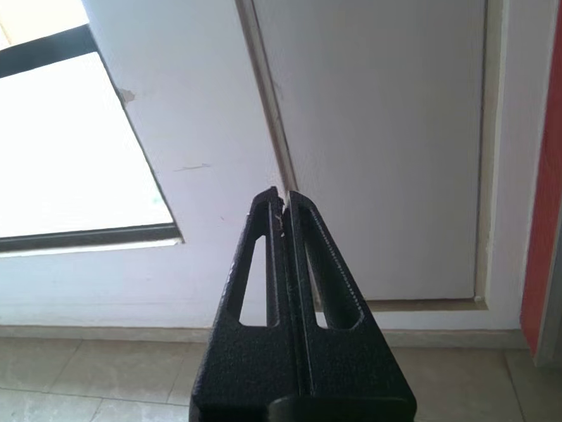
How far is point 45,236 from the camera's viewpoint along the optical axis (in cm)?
161.3

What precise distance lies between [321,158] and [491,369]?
0.893 metres

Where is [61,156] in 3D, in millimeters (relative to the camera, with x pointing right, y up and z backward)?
(-779, 194, -1388)

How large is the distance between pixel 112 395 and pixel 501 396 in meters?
1.381

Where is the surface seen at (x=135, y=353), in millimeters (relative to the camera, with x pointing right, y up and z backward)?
(-628, -614, -1701)

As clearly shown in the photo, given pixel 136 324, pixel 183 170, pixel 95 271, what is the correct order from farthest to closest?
1. pixel 136 324
2. pixel 95 271
3. pixel 183 170

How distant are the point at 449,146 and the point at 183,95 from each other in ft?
2.378

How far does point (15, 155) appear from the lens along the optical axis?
1421 millimetres

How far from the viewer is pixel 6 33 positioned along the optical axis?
115.3cm

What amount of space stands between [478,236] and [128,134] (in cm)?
112.3

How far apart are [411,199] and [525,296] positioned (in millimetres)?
444

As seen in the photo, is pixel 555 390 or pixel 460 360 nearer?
pixel 555 390

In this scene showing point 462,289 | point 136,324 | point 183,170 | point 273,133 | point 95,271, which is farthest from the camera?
point 136,324

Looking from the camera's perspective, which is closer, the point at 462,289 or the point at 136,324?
the point at 462,289

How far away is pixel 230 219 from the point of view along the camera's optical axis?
4.373ft

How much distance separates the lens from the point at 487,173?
1144 millimetres

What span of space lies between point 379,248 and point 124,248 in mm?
904

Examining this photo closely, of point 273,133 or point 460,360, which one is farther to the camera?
point 460,360

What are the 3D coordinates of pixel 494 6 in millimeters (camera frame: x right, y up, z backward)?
(460, 443, -936)

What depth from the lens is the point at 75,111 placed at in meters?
1.278

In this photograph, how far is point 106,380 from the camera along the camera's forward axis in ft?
5.310

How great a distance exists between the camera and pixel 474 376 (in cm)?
137.2

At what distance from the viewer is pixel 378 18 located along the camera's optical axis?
97.8 centimetres
